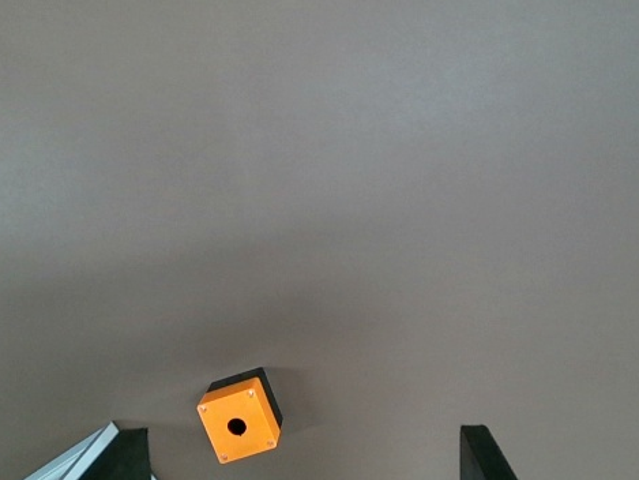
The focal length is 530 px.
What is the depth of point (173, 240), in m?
0.632
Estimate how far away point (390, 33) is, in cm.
58.6
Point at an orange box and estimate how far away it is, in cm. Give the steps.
Pixel: (241, 416)
Edge pixels: (228, 382), (252, 456)
Size in the image = √((252 − 228)² + (456 − 382)²) = 78 px
True size ≈ 8.9 cm
Distance = focal length × true size ÷ size in the image = 530 × 8.9 ÷ 78 = 60.5 cm
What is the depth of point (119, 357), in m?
0.657
